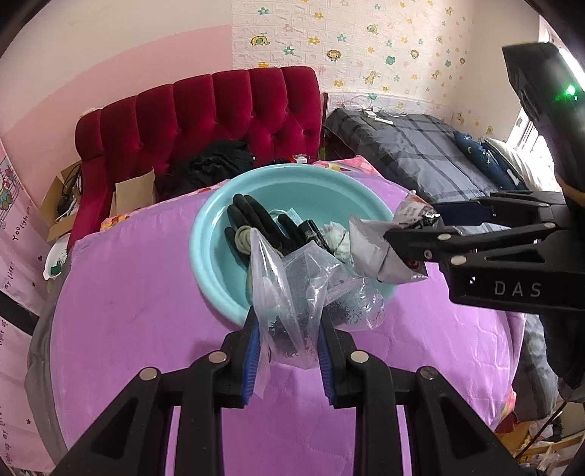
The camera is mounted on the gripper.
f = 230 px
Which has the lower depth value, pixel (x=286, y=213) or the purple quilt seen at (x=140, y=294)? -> the purple quilt seen at (x=140, y=294)
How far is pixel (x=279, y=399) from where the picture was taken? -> 0.236 m
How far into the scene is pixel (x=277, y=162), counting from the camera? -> 1.133 m
